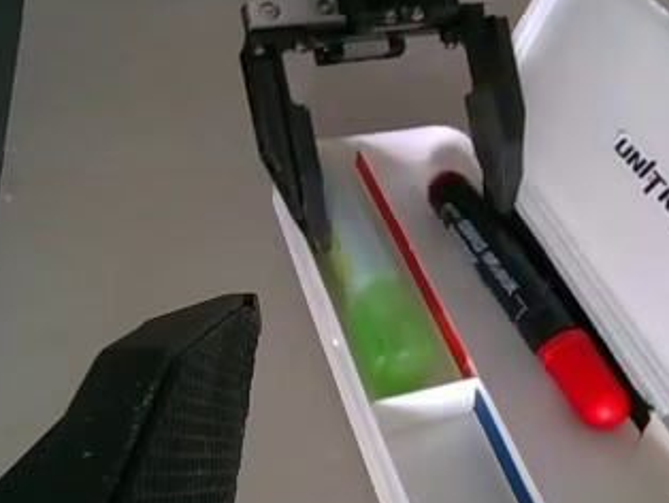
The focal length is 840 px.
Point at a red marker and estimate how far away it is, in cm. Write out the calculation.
Position in the image: (535, 307)
Edges: (507, 316), (548, 286)
Size in the image = √((548 − 507)² + (316 − 286)²) = 51 px
Real size ≈ 1.8 cm
Distance from the camera = focal length × real size / size in the image = 840 × 1.8 / 51 = 29.6 cm
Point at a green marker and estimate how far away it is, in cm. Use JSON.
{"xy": [388, 329], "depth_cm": 27.5}
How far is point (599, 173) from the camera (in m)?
0.305
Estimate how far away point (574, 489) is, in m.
0.256
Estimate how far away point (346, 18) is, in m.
0.285
